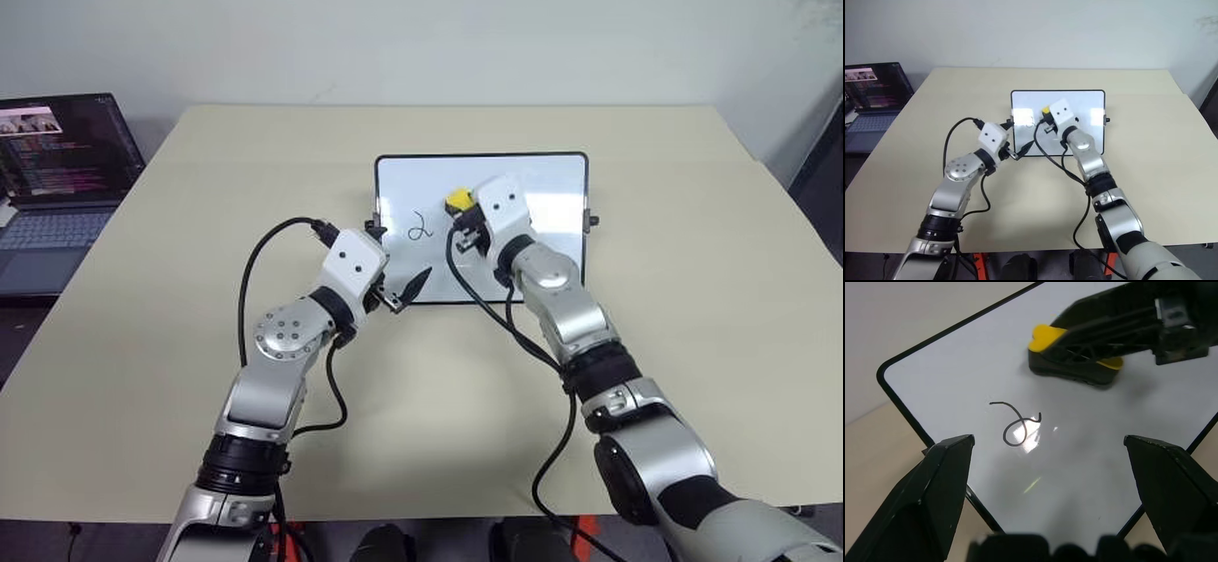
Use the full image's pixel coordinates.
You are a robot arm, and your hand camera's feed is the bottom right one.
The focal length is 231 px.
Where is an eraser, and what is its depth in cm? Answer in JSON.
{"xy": [1045, 337], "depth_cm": 16.7}
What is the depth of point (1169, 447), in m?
0.077
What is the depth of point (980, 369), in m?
0.184
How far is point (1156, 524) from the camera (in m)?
0.080
